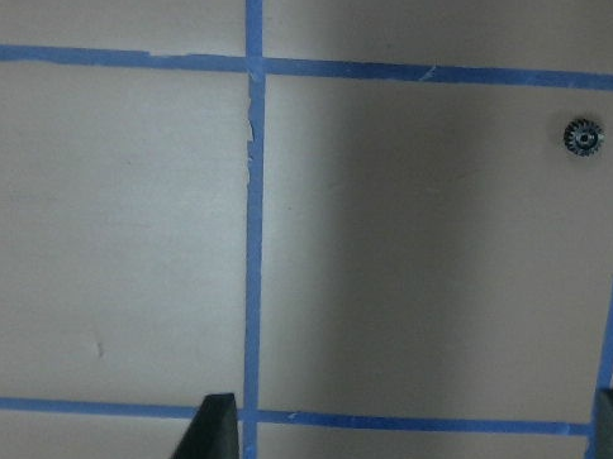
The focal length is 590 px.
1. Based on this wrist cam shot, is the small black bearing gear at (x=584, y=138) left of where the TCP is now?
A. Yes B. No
B
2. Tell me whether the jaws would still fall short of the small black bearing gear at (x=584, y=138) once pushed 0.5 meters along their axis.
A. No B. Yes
A
